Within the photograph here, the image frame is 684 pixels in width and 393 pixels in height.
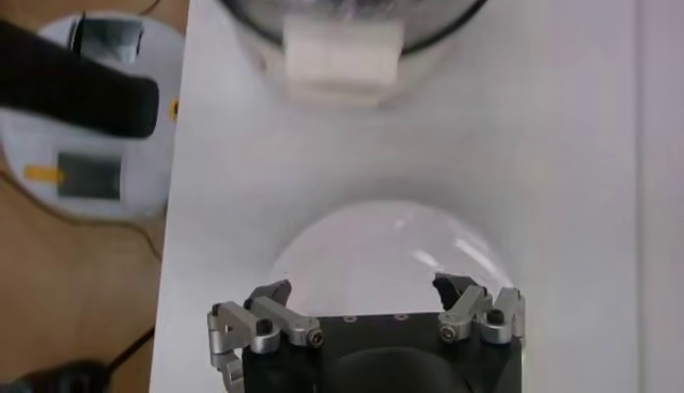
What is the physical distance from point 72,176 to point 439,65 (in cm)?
95.5

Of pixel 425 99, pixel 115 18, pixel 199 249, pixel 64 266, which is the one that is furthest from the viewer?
pixel 64 266

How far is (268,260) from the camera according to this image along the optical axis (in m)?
0.421

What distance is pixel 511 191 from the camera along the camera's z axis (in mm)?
449

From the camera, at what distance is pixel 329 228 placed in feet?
1.359

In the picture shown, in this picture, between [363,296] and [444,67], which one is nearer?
[363,296]

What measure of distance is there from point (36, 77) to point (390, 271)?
0.803 meters

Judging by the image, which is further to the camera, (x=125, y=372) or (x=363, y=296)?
(x=125, y=372)

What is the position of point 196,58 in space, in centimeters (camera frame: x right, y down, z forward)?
(-18.6, -18.2, 43.7)

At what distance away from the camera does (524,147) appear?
455 millimetres

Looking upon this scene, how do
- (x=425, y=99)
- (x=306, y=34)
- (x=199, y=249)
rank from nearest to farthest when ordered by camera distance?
(x=306, y=34), (x=199, y=249), (x=425, y=99)

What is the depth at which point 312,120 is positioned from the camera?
44.1 cm

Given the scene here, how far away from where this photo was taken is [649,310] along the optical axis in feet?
1.434

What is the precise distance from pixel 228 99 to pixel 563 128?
1.425 ft

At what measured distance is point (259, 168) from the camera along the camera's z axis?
43.0 centimetres

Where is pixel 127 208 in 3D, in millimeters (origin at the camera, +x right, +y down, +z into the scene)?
(-583, 14, 936)

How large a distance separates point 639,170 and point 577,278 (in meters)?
0.165

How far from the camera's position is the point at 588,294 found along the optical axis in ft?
1.452

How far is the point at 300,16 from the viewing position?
23.4 centimetres

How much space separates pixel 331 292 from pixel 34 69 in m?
0.761

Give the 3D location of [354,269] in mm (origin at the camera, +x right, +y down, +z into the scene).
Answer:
(11, 79, 420)

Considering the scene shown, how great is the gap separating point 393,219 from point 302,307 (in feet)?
0.490

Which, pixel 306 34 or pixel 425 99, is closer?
pixel 306 34
